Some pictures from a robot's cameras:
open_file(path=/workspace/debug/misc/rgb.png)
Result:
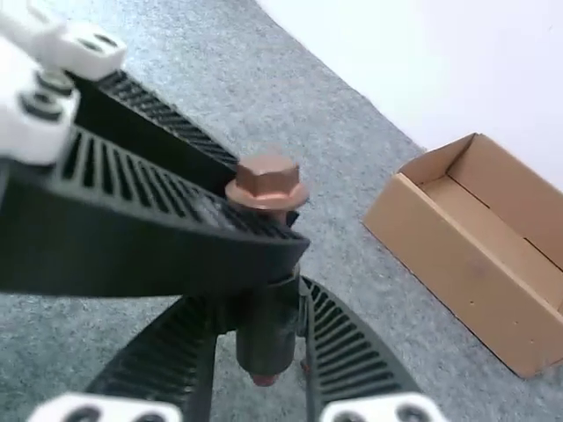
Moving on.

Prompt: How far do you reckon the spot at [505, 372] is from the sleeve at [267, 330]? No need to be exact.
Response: Around 301 millimetres.

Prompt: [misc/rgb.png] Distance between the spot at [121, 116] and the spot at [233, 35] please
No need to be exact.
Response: Around 514 millimetres.

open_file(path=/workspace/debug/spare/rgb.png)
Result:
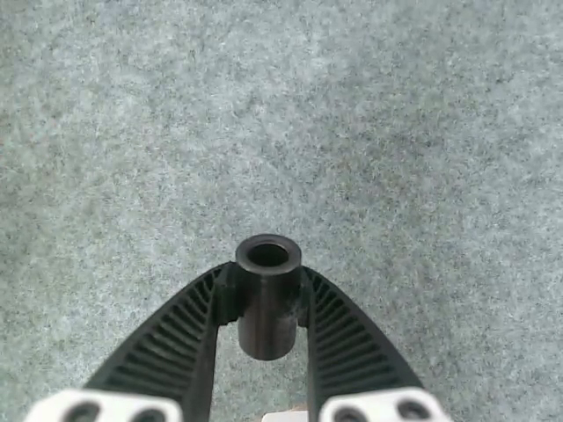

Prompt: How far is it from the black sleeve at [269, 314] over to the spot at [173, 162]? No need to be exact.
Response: Around 152 millimetres.

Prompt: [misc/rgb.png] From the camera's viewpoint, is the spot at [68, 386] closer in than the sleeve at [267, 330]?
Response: No

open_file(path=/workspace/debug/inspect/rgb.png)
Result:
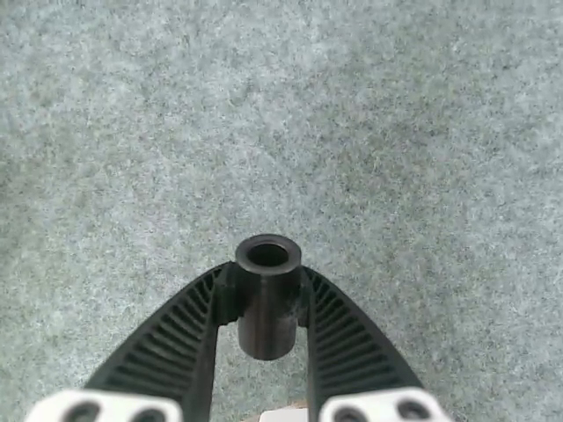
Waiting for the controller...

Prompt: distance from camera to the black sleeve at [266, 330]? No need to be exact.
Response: The depth is 124 millimetres.

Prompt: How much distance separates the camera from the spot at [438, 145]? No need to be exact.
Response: Roughly 227 millimetres from the viewpoint.

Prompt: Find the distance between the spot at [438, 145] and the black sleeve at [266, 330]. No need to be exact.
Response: Looks like 157 millimetres.

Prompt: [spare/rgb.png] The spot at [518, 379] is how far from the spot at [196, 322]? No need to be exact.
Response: approx 202 millimetres

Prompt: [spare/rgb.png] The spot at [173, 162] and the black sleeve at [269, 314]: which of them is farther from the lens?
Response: The spot at [173, 162] is deeper.

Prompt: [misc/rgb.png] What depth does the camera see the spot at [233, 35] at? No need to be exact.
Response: Estimated at 555 millimetres.

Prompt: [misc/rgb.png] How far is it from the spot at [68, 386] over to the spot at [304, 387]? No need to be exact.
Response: It's about 140 millimetres.

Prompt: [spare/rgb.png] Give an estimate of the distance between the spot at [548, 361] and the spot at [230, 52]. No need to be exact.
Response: I get 258 millimetres.

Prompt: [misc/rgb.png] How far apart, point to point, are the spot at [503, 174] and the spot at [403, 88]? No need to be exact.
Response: 169 millimetres or so.

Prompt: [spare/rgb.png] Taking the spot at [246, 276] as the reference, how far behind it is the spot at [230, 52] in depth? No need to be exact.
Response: It's 131 millimetres farther away.

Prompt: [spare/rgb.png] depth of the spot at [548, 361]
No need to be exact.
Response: About 220 millimetres.

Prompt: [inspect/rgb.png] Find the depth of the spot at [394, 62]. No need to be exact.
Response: 231 millimetres, roughly.

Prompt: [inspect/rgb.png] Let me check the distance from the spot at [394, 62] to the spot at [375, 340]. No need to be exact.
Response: ~184 millimetres

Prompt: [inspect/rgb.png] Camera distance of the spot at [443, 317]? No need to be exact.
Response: Roughly 220 millimetres.

